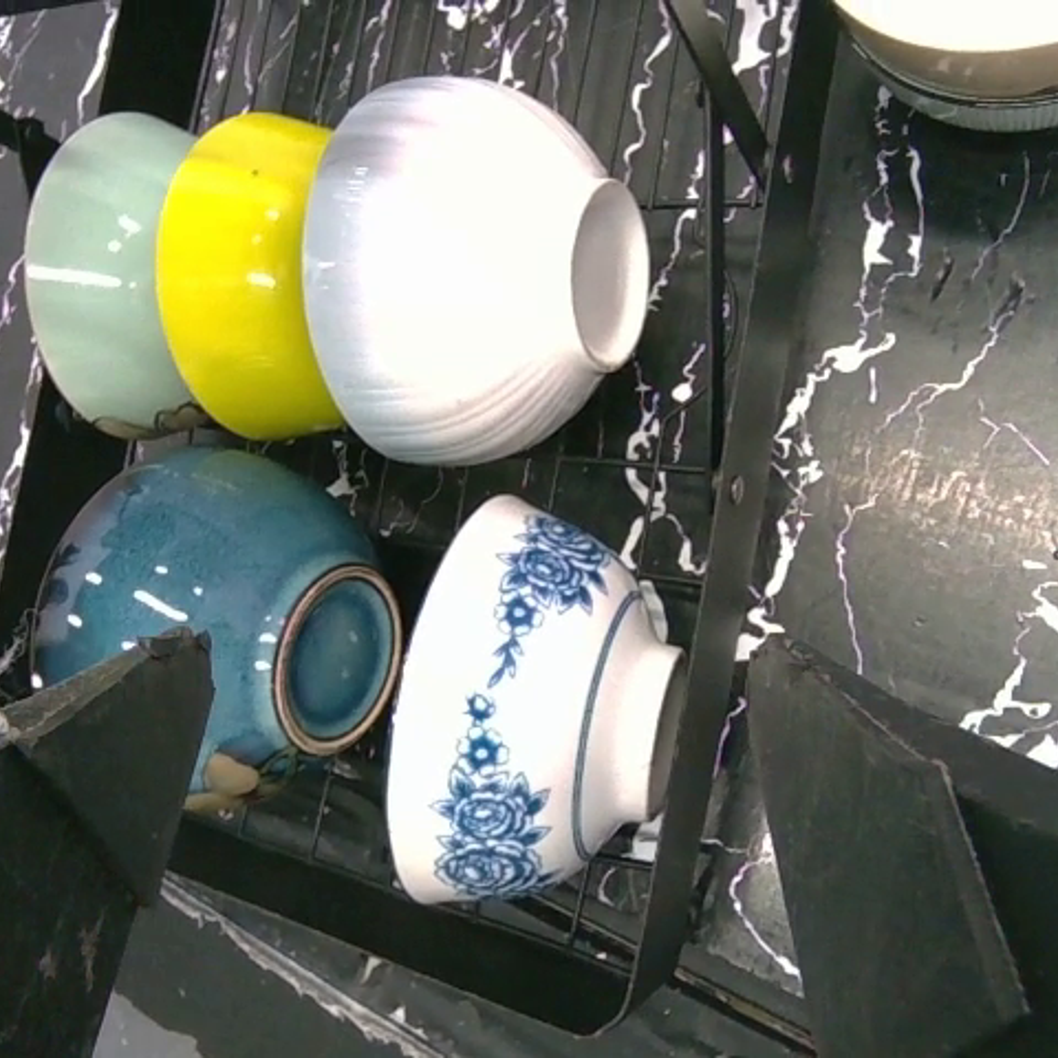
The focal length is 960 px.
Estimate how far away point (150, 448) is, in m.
0.442
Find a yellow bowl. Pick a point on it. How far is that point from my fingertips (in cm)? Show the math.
Where the fingertips would meet: at (471, 652), depth ≈ 14.9 cm
Yellow bowl: at (230, 307), depth ≈ 29.0 cm
Forward = object depth − fingertip depth = 29.0 − 14.9 = 14.1 cm
Right of the fingertips ≈ -8.1 cm
Down from the fingertips ≈ -8.8 cm
Distance = √(forward² + right² + down²) = √(14.1² + (-8.1)² + (-8.8)²) = 18.5 cm
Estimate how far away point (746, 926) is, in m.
0.306
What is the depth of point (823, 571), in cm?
30.8
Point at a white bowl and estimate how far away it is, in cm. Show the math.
Position in the image: (536, 706)
Edge pixels: (506, 897), (565, 523)
Apparent size = √((565 − 506)² + (897 − 523)²) = 379 px
Physical size ≈ 9.9 cm
Distance = focal length × physical size / apparent size = 960 × 9.9 / 379 = 25.1 cm
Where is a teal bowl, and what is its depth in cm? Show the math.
Position in the image: (212, 545)
Edge pixels: (84, 508), (360, 735)
Apparent size = √((360 − 84)² + (735 − 508)²) = 357 px
Physical size ≈ 10.9 cm
Distance = focal length × physical size / apparent size = 960 × 10.9 / 357 = 29.3 cm
